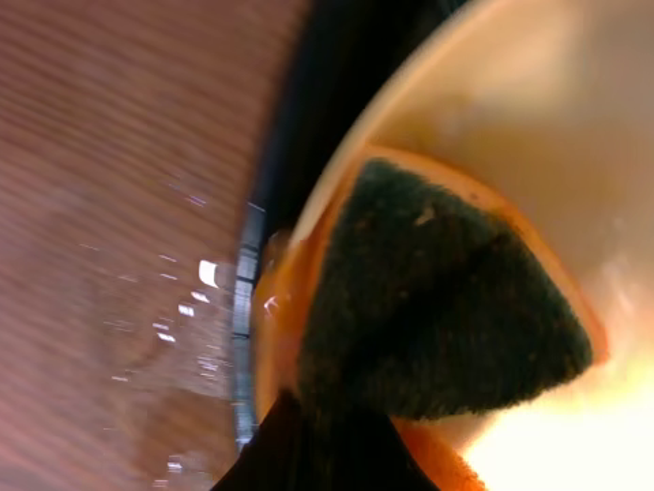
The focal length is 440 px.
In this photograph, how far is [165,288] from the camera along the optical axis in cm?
12.1

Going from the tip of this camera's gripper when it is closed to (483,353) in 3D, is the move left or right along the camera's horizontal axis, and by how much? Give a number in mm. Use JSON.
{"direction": "right", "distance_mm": 34}

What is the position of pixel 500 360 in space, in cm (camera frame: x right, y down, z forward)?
(3.7, 2.5, 9.5)

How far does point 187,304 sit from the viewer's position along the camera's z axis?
4.75 inches

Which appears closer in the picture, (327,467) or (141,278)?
(327,467)

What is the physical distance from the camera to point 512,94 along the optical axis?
8.8 cm

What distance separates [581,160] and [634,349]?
42 millimetres

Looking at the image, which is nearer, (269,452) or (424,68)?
(269,452)

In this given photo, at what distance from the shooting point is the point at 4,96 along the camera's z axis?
119 millimetres

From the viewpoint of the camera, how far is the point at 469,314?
92mm

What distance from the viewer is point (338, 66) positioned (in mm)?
96

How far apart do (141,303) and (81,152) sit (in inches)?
1.73

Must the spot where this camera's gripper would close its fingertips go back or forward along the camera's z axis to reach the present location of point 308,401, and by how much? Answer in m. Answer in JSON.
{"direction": "back", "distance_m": 0.018}

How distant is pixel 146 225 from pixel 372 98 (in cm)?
6.8

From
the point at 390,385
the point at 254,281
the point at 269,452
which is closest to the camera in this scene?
the point at 269,452

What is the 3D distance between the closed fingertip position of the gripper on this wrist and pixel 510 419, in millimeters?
44

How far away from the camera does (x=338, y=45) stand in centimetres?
9.5

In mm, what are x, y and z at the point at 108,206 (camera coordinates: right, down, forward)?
(-59, -11, 119)

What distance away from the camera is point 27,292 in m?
0.134

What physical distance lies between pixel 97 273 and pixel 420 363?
0.305ft

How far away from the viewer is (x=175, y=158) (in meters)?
0.111

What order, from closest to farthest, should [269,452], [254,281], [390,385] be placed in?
[269,452]
[390,385]
[254,281]

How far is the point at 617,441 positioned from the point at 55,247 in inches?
5.99

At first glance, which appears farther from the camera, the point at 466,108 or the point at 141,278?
the point at 141,278

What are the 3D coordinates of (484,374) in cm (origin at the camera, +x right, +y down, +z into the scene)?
(3.4, 2.8, 9.5)

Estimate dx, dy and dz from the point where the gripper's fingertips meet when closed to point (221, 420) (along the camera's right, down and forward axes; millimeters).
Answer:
(-29, 17, 32)

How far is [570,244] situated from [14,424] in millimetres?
179
